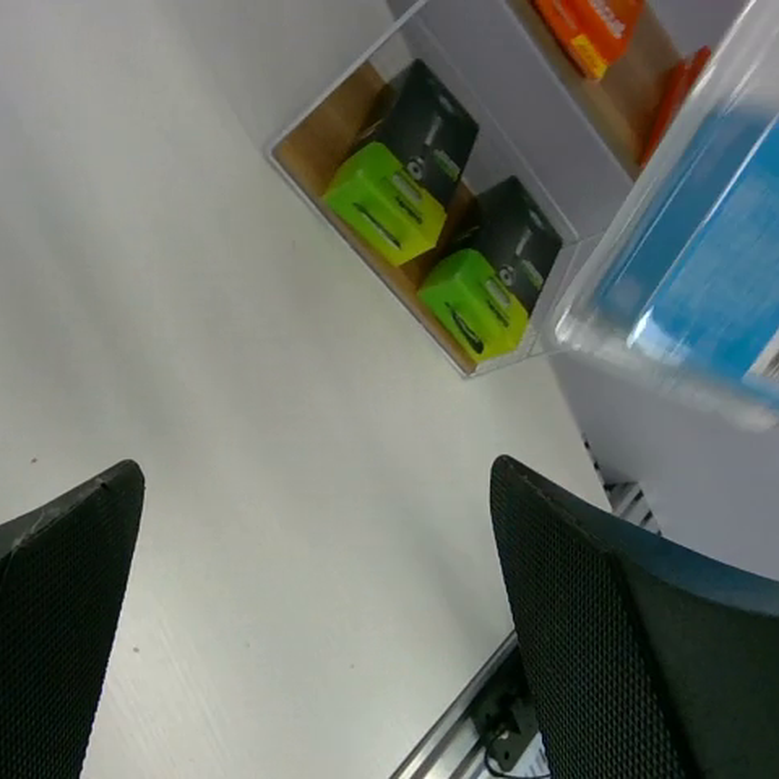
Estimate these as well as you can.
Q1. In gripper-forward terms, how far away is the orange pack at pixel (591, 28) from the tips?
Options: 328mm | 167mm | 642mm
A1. 328mm

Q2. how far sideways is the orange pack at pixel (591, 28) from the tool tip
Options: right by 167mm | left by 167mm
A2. right by 167mm

